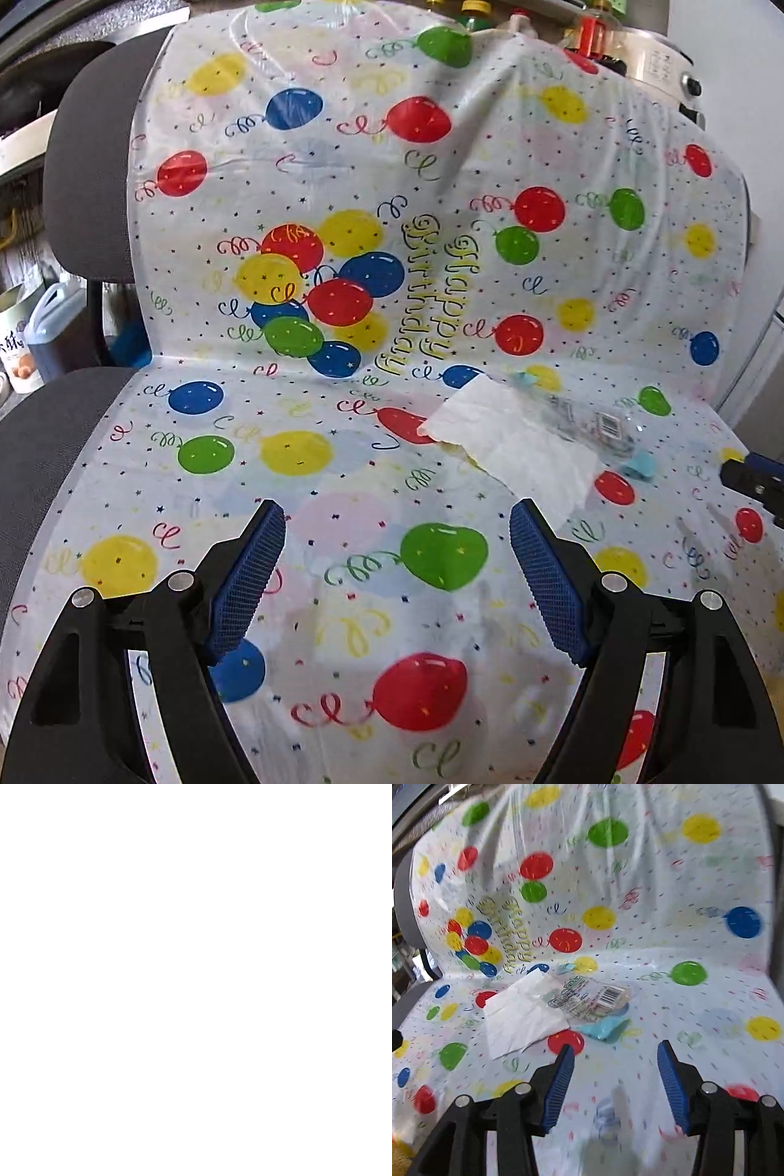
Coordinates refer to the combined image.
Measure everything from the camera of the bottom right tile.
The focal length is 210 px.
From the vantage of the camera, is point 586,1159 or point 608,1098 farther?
point 608,1098

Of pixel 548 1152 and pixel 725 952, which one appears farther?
pixel 725 952

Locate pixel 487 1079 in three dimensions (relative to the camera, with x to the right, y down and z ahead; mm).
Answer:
(-111, 102, 189)

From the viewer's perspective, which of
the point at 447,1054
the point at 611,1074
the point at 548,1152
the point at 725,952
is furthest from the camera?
the point at 725,952

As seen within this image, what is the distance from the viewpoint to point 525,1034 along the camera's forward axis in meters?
0.228

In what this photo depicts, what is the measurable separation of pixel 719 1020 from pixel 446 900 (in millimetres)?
463

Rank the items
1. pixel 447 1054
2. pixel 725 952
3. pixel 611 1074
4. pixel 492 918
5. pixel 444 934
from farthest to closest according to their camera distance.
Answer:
1. pixel 444 934
2. pixel 492 918
3. pixel 725 952
4. pixel 447 1054
5. pixel 611 1074

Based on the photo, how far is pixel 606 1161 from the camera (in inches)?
4.65

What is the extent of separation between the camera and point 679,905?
9.72 inches

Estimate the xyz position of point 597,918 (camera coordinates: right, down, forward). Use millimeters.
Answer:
(12, -88, 296)

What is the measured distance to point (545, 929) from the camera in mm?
323

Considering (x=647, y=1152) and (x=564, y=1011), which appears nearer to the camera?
(x=647, y=1152)

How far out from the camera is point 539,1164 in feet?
0.399

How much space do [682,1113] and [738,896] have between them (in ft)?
0.873

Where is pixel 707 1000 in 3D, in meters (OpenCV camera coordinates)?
(0.143, 0.022, 0.224)

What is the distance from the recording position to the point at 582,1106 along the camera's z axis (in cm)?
16.0

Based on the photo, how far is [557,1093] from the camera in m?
0.082

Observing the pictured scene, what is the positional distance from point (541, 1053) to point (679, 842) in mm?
294

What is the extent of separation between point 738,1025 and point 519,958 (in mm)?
351

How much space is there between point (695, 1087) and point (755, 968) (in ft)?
0.876

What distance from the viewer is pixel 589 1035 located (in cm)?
22.1

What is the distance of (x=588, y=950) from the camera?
32.7 centimetres

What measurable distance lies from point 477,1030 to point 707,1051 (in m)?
0.277
